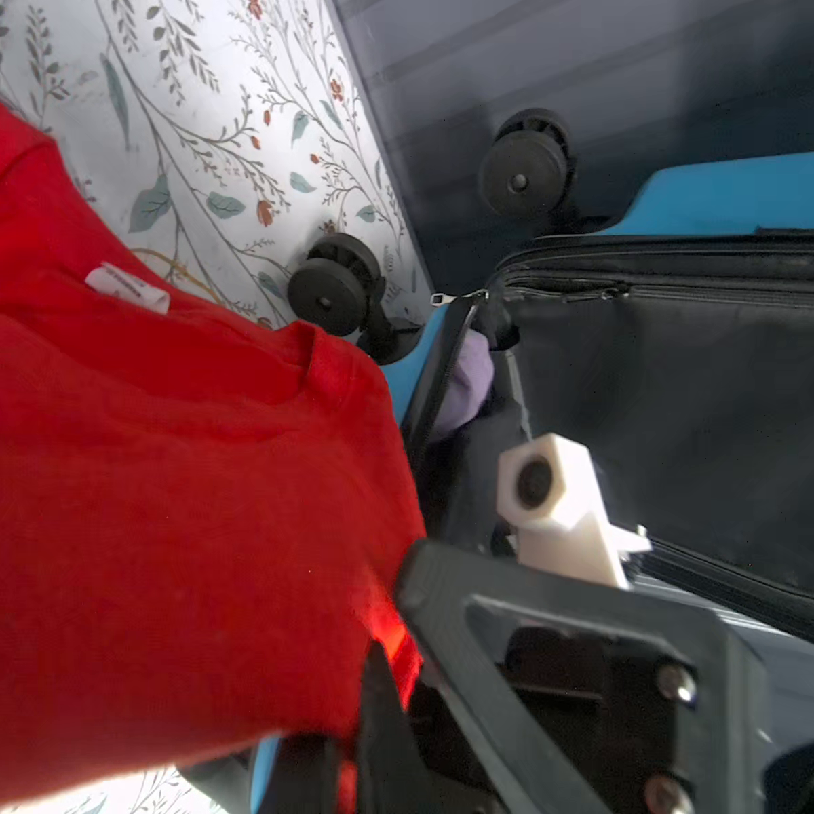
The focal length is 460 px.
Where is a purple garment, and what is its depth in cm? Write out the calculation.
Location: (475, 371)
Opposite edges: (451, 433), (486, 338)
Size in pixels = √((486 - 451)² + (433 - 338)²) = 101 px
True size ≈ 7.3 cm
Depth = focal length · true size / size in pixels = 460 · 7.3 / 101 = 33.2 cm
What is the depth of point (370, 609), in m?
0.098
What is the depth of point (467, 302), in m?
0.295
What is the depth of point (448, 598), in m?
0.095
